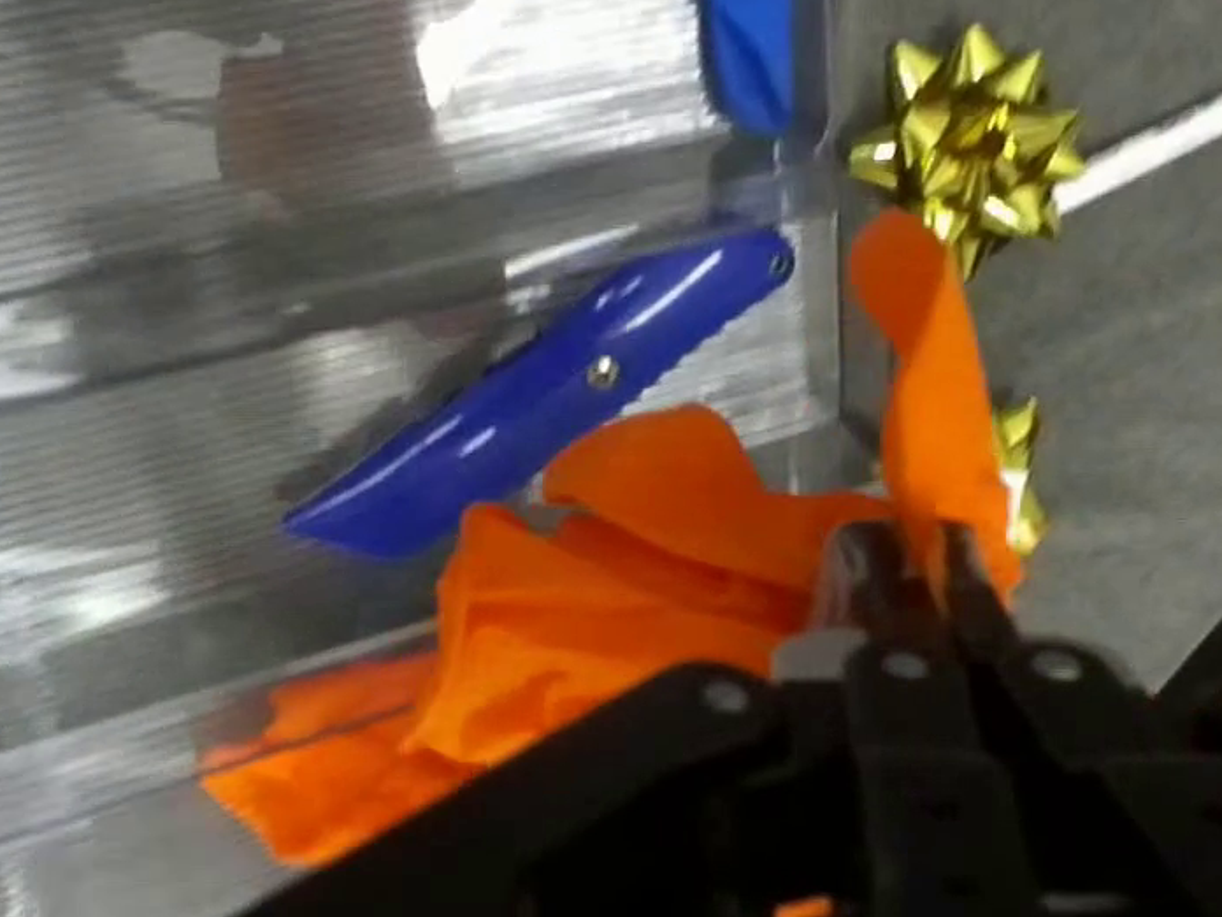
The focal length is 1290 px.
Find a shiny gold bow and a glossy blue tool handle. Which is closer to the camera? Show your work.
Shiny gold bow: pixel (968, 157), depth ≈ 36.3 cm
Glossy blue tool handle: pixel (460, 461), depth ≈ 31.9 cm
Comparison: 31.9 < 36.3
Answer: glossy blue tool handle
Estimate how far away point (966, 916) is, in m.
0.09
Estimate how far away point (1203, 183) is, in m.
0.42
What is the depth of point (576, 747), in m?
0.11
